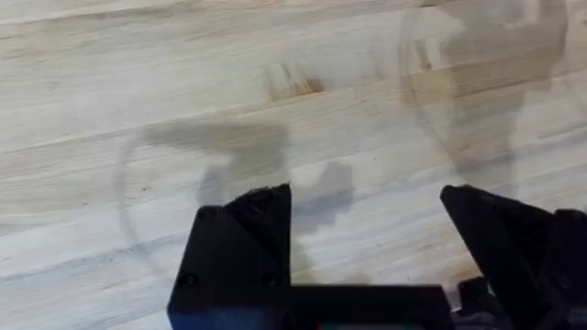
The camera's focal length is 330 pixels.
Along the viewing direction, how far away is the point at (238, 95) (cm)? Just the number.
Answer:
42.7
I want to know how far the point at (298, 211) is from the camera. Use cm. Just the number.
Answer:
44.9
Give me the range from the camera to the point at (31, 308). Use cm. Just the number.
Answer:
38.8
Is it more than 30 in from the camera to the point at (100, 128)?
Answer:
No.
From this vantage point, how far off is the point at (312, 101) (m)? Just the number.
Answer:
0.445
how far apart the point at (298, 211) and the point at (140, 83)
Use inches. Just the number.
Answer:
10.0
